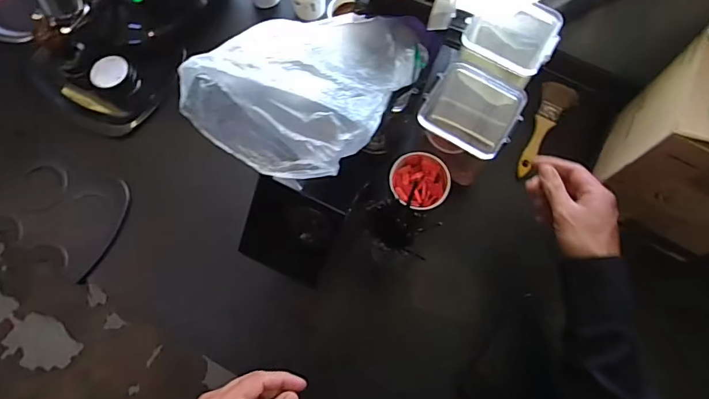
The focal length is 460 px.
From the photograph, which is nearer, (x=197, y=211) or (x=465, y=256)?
(x=465, y=256)

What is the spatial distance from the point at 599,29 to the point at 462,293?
1.586ft

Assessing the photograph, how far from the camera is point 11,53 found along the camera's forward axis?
31.20 inches

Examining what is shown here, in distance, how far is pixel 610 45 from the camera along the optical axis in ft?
2.29

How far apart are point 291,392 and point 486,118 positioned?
457 millimetres

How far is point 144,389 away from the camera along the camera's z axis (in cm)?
150.0

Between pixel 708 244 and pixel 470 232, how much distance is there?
0.952 feet

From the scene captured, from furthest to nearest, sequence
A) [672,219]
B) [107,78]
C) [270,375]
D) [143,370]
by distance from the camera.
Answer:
[143,370]
[107,78]
[672,219]
[270,375]

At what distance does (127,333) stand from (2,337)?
0.41 m

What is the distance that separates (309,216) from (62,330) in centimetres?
137.6

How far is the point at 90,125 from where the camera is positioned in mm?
737

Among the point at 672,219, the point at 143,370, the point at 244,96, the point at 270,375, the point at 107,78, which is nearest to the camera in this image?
the point at 244,96

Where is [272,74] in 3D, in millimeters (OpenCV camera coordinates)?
(-60, -93, 337)

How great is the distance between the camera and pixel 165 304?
775 millimetres

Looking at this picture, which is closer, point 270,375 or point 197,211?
point 270,375

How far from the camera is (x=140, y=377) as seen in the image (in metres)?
1.50

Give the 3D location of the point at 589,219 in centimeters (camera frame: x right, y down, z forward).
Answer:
(24.3, 1.9, 46.9)

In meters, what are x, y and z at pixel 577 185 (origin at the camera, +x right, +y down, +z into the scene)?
(0.248, -0.017, 0.501)

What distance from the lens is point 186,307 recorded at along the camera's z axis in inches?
30.58

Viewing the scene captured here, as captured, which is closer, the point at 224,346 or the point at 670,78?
the point at 670,78

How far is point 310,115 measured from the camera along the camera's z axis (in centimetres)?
33.9

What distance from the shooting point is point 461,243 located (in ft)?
2.18

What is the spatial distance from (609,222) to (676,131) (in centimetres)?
11.1
